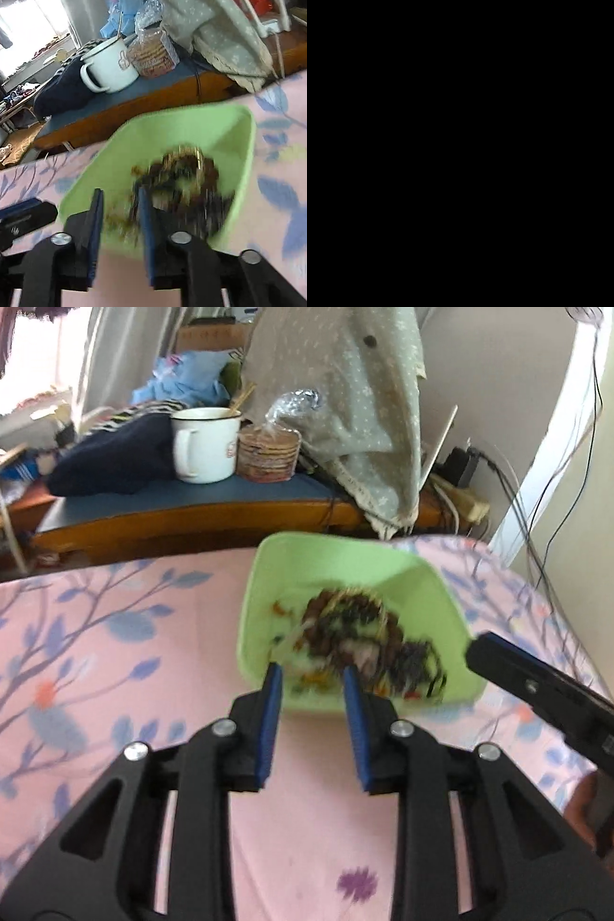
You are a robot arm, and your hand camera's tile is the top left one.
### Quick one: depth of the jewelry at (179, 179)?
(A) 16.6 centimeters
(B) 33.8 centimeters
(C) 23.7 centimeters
(C) 23.7 centimeters

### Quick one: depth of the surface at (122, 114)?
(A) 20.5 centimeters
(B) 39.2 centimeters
(B) 39.2 centimeters

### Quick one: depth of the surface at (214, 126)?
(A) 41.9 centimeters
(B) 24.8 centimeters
(B) 24.8 centimeters

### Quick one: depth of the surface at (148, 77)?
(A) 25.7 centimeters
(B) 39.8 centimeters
(B) 39.8 centimeters

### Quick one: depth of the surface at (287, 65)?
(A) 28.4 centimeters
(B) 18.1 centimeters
(A) 28.4 centimeters

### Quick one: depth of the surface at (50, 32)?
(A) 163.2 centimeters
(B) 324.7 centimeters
(A) 163.2 centimeters

